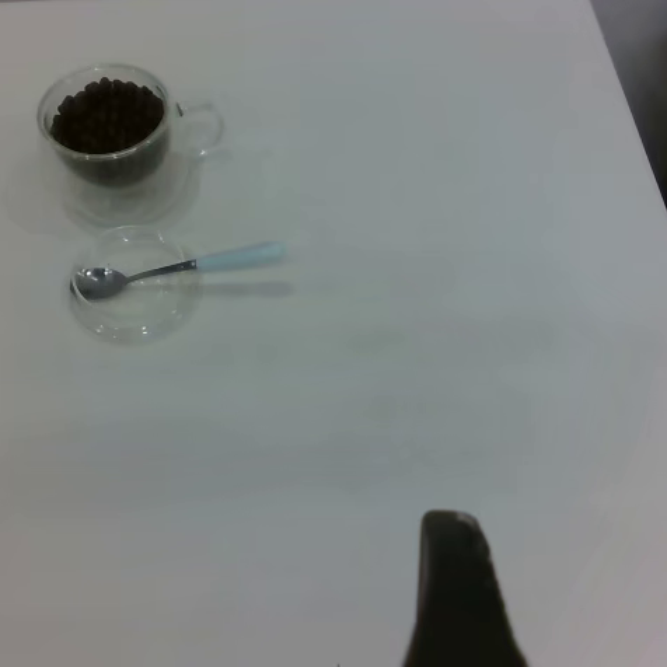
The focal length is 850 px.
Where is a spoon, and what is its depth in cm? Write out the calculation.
Location: (98, 282)
Endpoints: (70, 286), (284, 256)
Apparent span = √((284 − 70)² + (286 − 256)²) = 216 px
Actual span ≈ 14.4 cm
Distance from the camera = focal length × actual span / apparent span = 850 × 14.4 / 216 = 56.7 cm
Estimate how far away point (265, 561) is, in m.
0.471
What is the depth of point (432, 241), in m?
0.585
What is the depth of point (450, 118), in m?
0.647
